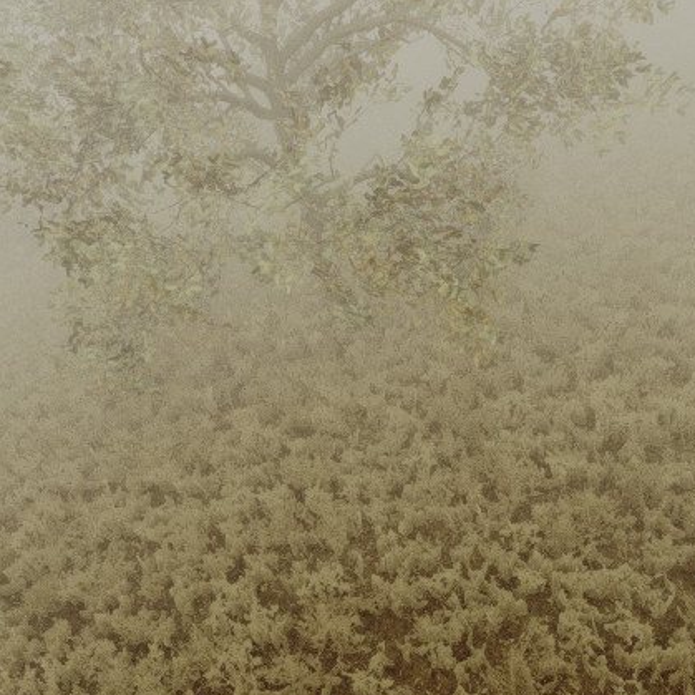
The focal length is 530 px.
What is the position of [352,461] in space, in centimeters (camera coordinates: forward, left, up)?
(849, -5, -183)

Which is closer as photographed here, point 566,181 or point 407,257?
point 407,257

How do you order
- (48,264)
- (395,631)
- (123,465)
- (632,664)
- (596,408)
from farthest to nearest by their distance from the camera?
(48,264) > (123,465) > (596,408) > (395,631) > (632,664)

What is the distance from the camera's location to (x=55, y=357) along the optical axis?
1303cm

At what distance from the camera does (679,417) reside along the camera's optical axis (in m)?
7.91

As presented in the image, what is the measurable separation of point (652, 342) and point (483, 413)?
3.25 meters

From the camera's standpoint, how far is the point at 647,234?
1310cm

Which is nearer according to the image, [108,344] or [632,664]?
[632,664]

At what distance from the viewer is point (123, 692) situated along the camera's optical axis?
6192 mm

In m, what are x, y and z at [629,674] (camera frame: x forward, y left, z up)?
(5.79, -2.93, -3.42)

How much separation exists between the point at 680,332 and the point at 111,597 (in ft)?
33.3

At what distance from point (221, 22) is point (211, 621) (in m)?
9.24

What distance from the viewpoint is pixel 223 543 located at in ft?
25.9

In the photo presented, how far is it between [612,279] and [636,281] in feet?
1.69

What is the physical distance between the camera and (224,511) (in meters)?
8.02

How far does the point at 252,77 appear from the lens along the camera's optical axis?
943cm

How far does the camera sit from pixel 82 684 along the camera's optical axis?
6511mm

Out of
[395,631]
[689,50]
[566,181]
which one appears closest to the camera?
[395,631]

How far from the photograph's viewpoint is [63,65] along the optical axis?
7.40m

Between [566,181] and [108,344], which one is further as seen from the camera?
[566,181]

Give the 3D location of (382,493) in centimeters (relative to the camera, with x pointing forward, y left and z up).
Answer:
(787, -48, -215)

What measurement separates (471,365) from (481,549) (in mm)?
3750

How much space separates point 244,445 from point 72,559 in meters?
3.13
